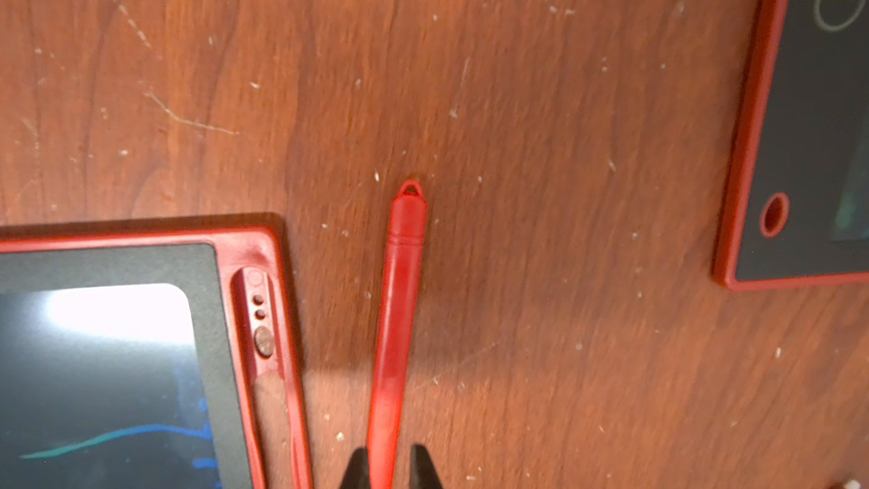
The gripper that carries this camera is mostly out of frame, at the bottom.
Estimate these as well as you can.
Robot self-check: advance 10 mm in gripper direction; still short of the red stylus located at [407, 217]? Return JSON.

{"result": true}

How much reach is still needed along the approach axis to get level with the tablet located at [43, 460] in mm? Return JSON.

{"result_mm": 13}

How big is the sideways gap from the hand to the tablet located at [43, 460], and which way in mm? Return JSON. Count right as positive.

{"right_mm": -99}

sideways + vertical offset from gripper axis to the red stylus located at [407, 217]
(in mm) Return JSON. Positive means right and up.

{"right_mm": 1, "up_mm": 47}

